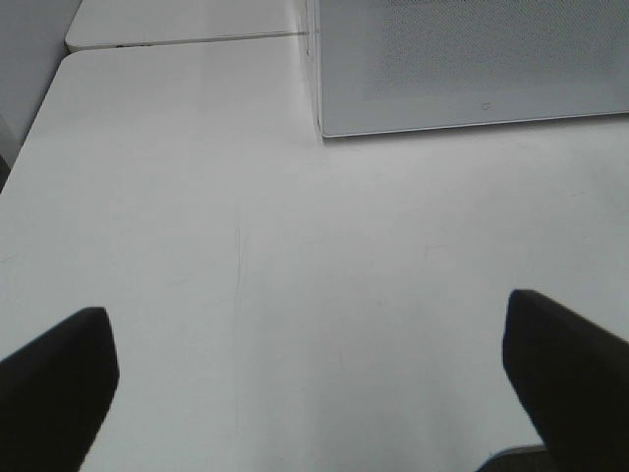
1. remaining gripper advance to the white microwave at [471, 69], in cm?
41 centimeters.
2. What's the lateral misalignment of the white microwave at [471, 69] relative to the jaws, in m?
Right 0.17 meters.
